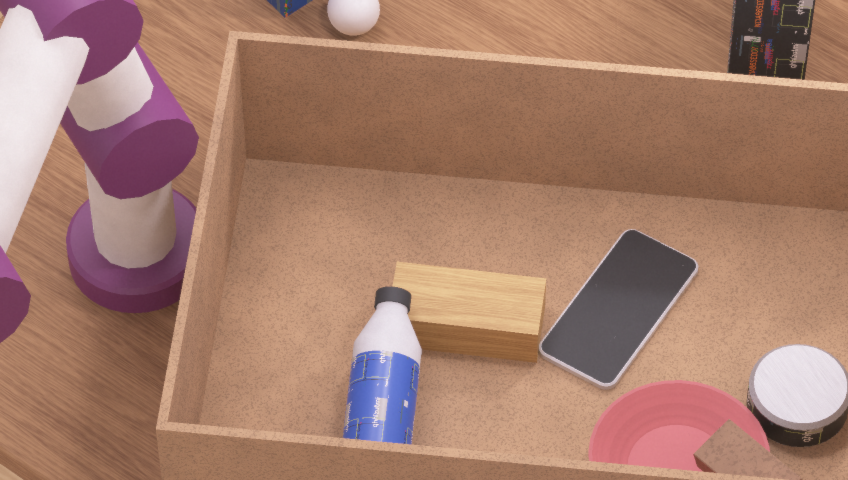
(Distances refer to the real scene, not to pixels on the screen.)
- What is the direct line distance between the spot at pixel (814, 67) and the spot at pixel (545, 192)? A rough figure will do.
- 0.3m
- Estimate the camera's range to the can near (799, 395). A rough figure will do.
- 2.9m
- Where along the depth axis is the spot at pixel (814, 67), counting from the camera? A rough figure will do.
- 3.2m
